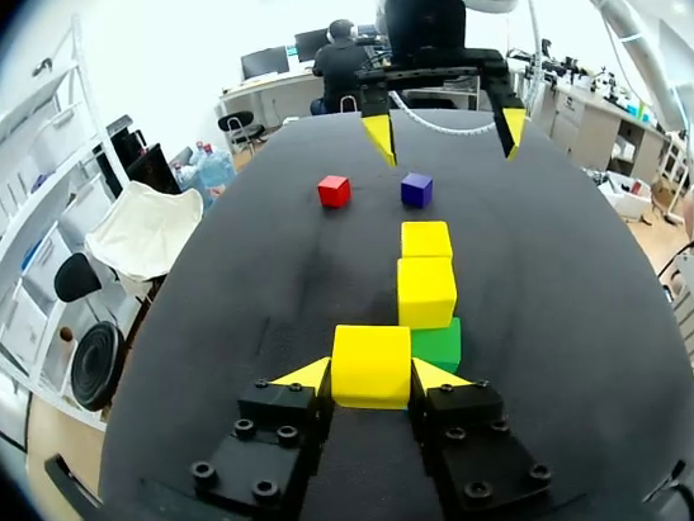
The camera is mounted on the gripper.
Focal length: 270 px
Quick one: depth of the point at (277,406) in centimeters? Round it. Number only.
7
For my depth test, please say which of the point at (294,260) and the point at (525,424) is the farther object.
point at (294,260)
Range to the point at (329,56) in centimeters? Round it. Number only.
150
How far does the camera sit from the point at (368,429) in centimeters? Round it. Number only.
16
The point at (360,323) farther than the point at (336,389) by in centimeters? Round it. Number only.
13
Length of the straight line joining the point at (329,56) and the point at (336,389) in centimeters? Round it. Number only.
207
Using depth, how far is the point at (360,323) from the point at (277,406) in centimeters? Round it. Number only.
16
